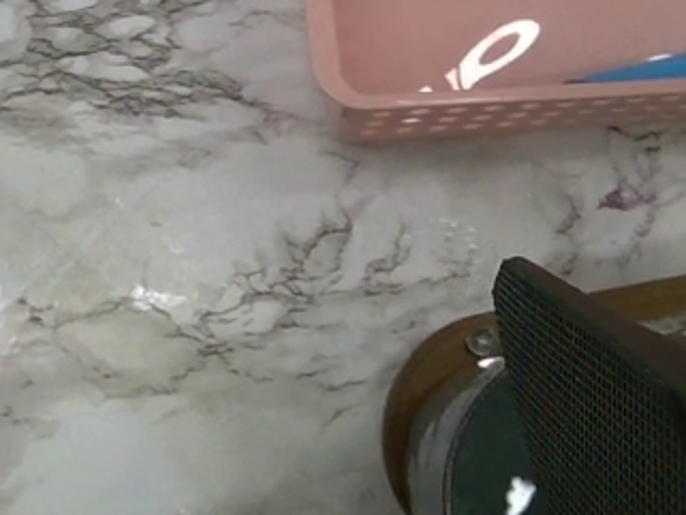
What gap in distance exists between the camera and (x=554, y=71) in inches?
15.49

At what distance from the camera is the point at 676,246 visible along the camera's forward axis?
0.391m

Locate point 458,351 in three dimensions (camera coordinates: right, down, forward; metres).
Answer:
(0.046, 0.037, 0.346)

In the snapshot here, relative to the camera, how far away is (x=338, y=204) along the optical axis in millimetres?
376

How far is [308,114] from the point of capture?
379mm

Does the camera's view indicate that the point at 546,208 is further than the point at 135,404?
Yes

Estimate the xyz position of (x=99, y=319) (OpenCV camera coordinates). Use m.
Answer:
(-0.105, 0.026, 0.358)

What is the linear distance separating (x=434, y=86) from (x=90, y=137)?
0.159 metres

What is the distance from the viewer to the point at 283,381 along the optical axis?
1.194 feet

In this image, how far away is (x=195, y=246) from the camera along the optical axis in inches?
14.43

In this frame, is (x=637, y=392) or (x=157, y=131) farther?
(x=157, y=131)

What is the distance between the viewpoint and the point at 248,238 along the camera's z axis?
1.213ft

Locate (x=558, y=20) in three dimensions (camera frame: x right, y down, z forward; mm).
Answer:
(102, -113, 397)

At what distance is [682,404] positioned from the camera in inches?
3.46

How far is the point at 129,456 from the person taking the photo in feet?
1.158

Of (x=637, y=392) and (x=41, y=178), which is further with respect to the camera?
(x=41, y=178)

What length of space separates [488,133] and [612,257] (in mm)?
78

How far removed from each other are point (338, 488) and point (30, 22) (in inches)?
9.80

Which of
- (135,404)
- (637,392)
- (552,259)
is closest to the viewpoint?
(637,392)

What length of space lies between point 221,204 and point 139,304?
0.184 ft

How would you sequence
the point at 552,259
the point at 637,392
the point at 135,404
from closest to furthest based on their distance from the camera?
the point at 637,392, the point at 135,404, the point at 552,259
